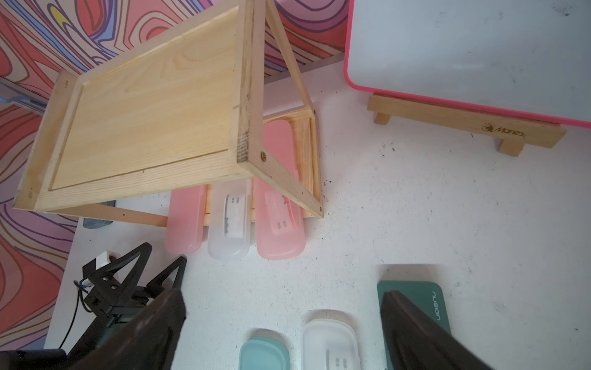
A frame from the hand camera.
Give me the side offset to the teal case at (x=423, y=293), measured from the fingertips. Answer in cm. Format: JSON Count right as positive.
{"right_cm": 15.9}
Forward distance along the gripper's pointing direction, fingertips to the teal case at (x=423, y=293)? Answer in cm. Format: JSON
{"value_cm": 10.1}
